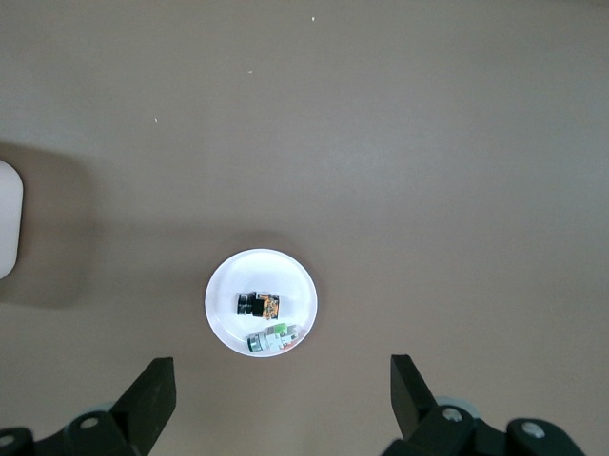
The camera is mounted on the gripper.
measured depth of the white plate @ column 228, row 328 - 622 millimetres
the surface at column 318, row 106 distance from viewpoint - 586 millimetres
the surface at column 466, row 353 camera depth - 645 millimetres
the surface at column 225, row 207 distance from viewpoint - 600 millimetres
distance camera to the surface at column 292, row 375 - 638 millimetres
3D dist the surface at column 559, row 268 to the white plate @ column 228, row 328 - 578 millimetres
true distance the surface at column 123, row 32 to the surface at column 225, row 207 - 309 millimetres
